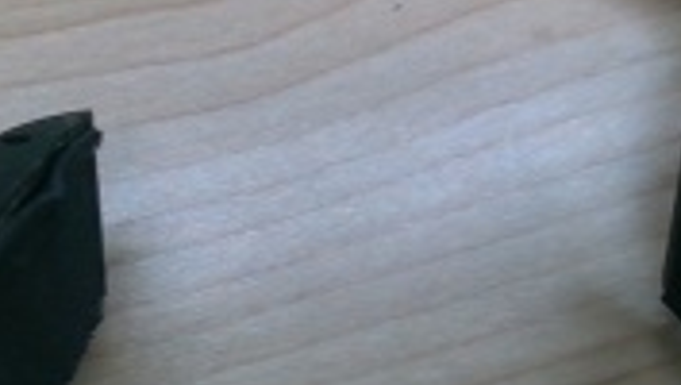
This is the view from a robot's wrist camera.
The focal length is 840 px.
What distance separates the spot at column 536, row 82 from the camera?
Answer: About 12.5 cm
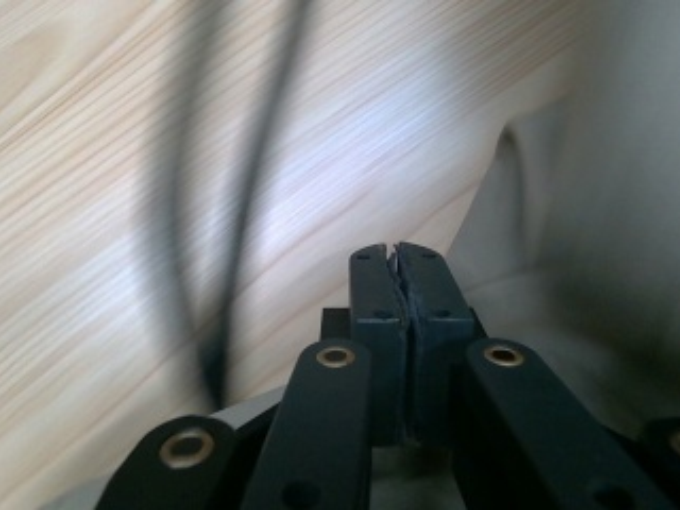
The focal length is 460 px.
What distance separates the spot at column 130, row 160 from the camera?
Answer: About 13.3 cm
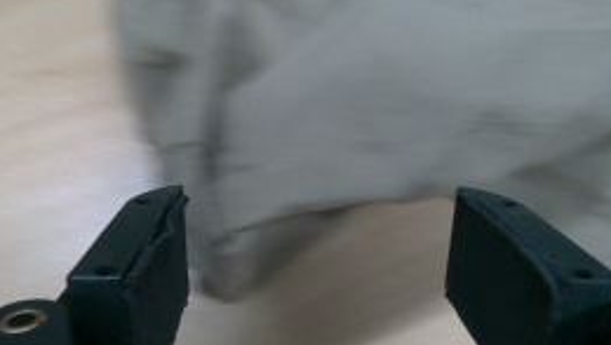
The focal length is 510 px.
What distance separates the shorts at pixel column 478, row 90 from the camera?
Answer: About 21.0 cm
